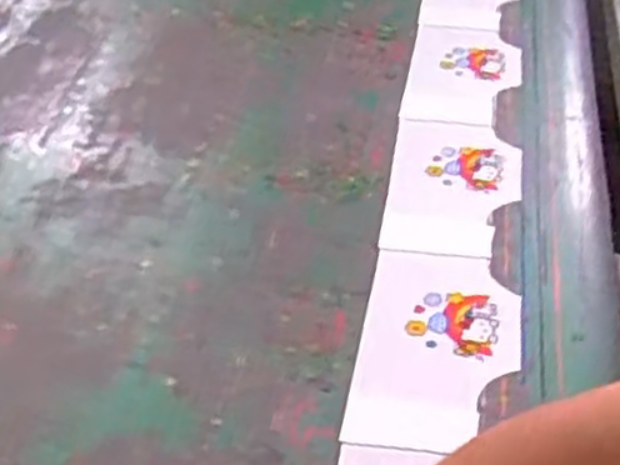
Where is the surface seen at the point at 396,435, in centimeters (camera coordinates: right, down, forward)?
(6.7, 15.7, 69.7)

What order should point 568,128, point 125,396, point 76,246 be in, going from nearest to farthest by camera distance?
point 125,396 < point 76,246 < point 568,128

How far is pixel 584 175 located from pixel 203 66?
0.478 m

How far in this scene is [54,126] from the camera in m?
1.031

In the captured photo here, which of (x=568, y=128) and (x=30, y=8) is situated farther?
(x=30, y=8)

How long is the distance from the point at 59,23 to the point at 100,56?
0.101 m

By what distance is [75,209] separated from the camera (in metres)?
0.930

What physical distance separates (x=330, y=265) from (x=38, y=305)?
261mm

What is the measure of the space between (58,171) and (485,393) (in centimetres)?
50.8

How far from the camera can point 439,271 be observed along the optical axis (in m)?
0.838

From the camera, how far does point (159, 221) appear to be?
0.908m

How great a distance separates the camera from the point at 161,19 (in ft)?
4.004

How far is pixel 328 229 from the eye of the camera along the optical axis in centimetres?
89.3

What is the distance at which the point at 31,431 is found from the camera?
2.317 feet

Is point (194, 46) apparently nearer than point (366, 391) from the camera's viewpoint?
No

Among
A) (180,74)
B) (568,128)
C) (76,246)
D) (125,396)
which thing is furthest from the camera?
(180,74)

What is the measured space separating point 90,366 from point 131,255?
13.9 centimetres

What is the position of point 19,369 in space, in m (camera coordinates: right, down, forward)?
(-0.239, 0.114, 0.763)

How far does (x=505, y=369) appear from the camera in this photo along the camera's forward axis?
75.2 cm

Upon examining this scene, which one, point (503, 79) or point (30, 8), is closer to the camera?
point (503, 79)

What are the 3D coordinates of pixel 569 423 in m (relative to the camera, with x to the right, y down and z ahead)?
(0.130, 0.096, 0.449)

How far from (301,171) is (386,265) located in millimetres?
172

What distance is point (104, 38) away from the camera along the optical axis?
1175mm
